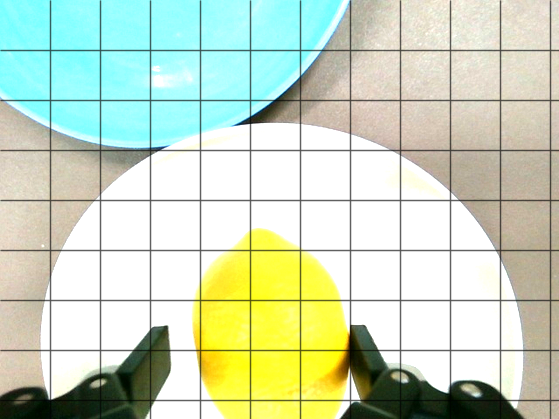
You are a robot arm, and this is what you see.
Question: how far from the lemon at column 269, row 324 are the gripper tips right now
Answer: 4.8 cm

